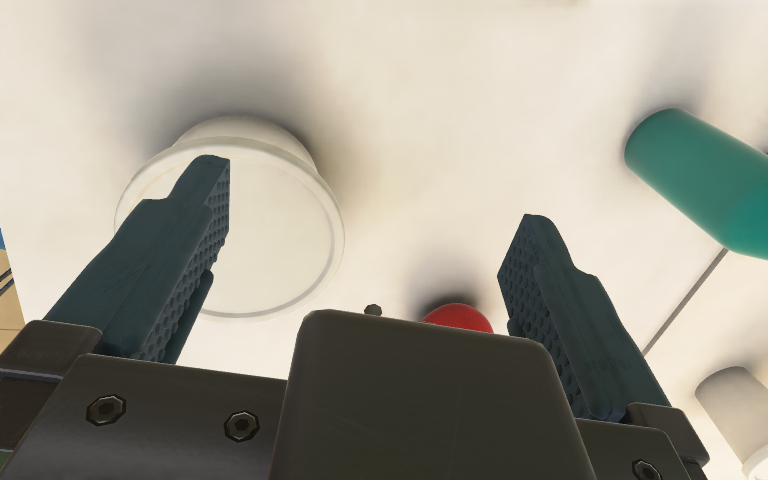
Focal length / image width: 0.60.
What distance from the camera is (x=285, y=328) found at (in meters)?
0.344

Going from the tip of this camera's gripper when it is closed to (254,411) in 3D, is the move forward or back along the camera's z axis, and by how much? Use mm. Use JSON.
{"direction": "back", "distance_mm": 91}

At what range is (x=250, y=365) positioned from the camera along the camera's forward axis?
361 mm

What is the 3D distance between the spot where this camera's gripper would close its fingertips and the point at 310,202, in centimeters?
6.8

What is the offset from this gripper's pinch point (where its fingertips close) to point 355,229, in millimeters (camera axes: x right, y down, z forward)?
(-15, -1, 144)

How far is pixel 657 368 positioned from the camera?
1.468 feet

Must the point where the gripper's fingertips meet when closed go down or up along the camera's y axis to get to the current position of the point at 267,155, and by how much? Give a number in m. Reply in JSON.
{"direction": "up", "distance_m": 0.030}

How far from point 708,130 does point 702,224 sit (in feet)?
0.178

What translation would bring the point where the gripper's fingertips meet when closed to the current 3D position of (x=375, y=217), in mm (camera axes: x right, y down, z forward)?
(-2, -8, 141)

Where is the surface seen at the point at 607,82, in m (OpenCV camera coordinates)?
(0.128, -0.090, 0.271)

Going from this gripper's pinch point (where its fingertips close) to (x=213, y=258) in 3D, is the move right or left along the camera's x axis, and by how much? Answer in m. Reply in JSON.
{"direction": "left", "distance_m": 0.048}

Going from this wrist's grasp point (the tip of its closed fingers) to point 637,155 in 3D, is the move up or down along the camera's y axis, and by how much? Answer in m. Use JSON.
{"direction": "up", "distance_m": 0.045}

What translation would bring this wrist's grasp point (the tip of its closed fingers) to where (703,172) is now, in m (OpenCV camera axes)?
(0.167, -0.028, 0.083)

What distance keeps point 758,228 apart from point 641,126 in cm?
9.5

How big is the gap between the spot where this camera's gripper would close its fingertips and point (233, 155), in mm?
77

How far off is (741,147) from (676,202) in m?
0.039

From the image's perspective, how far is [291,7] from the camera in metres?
0.222

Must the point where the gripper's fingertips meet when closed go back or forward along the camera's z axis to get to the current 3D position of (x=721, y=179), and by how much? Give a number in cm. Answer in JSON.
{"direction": "forward", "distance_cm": 7.4}

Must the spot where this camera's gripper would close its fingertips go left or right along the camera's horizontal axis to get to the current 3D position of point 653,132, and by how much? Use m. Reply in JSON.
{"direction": "right", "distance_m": 0.161}

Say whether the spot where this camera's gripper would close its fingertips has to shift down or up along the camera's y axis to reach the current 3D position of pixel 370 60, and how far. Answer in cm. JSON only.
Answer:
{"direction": "up", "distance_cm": 8.6}
